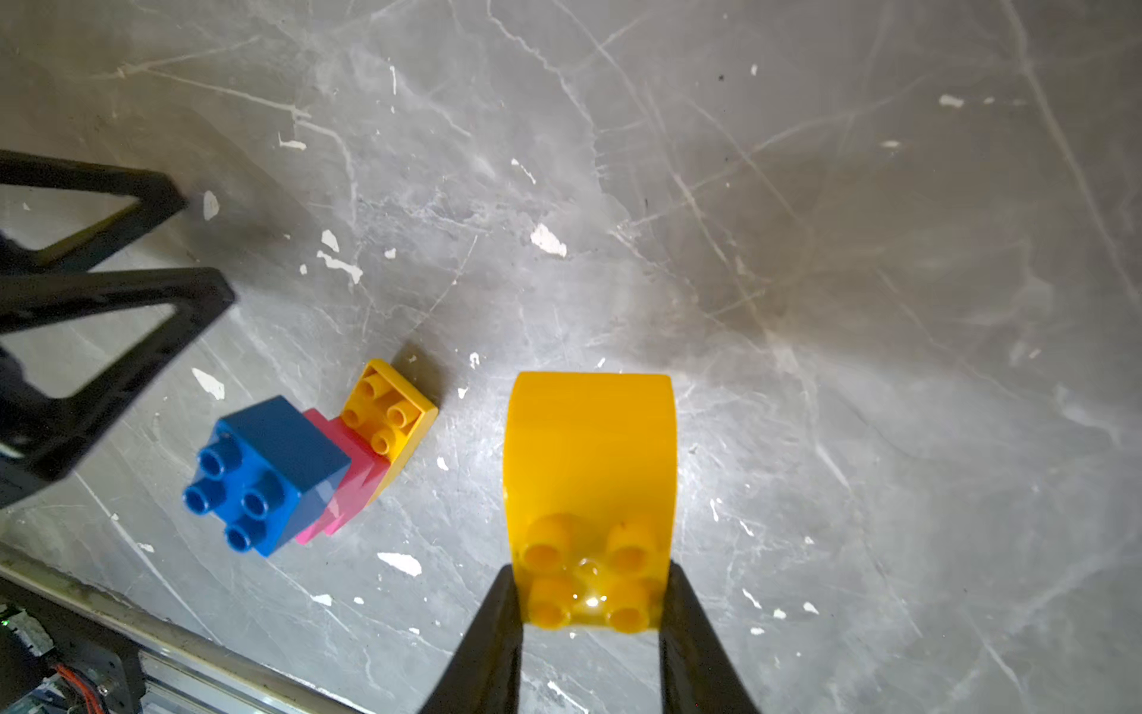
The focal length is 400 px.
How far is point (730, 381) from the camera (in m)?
0.16
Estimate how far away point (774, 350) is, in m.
0.15
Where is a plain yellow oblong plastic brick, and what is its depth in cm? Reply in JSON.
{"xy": [592, 427], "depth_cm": 7.4}
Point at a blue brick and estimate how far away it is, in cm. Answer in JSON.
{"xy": [271, 467], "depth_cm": 11.5}
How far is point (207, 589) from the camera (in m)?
0.27
